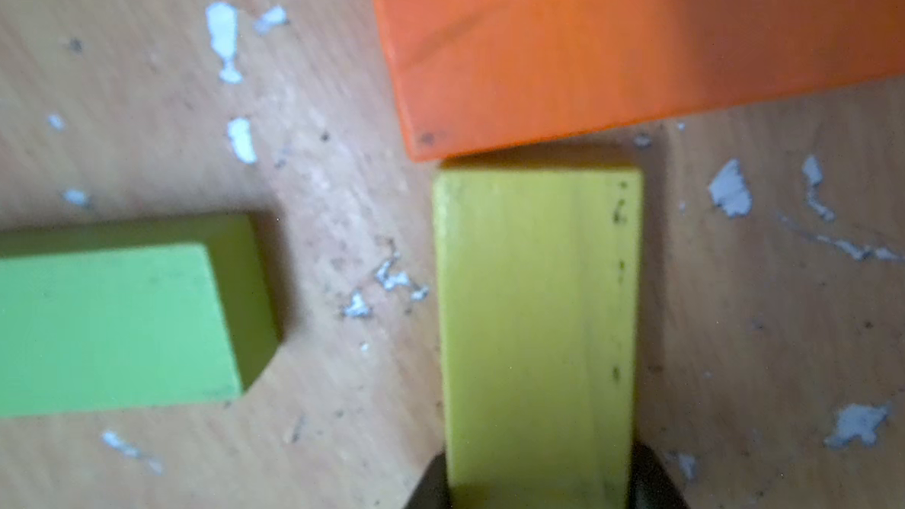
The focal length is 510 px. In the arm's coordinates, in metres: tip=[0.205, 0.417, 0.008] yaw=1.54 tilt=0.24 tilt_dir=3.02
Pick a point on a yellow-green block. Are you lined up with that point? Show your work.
Yellow-green block: at (111, 314)
Going straight down, the gripper lands at: (527, 478)
Error right in the image ≈ -0.063 m
Error up in the image ≈ 0.036 m
Image right, in the arm's axes = (cos(yaw), sin(yaw)) = (cos(1.54), sin(1.54)) = (0.031, 1.000)
Image up, in the arm's axes = (-sin(yaw), cos(yaw)) = (-1.000, 0.031)
Move = error right × image right + error up × image up = -0.063 × (0.031, 1.000) + 0.036 × (-1.000, 0.031) = (-0.038, -0.062) m
Target = tip + move = (0.205, 0.417) + (-0.038, -0.062) = (0.167, 0.355) m
Distance to move = √((-0.038)² + (-0.062)²) = 0.073 m
Lined up (within 0.02 m)? 0.073 ≥ 0.02, so no
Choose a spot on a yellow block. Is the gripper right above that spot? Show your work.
Yellow block: at (538, 232)
Going straight down, the gripper lands at: (527, 478)
Error right in the image ≈ 0.000 m
Error up in the image ≈ 0.049 m
Image right, in the arm's axes = (cos(yaw), sin(yaw)) = (cos(1.54), sin(1.54)) = (0.031, 1.000)
Image up, in the arm's axes = (-sin(yaw), cos(yaw)) = (-1.000, 0.031)
Move = error right × image right + error up × image up = 0.000 × (0.031, 1.000) + 0.049 × (-1.000, 0.031) = (-0.049, 0.002) m
Target = tip + move = (0.205, 0.417) + (-0.049, 0.002) = (0.156, 0.419) m
Distance to move = √((-0.049)² + 0.002²) = 0.049 m
Lined up (within 0.02 m)? 0.049 ≥ 0.02, so no
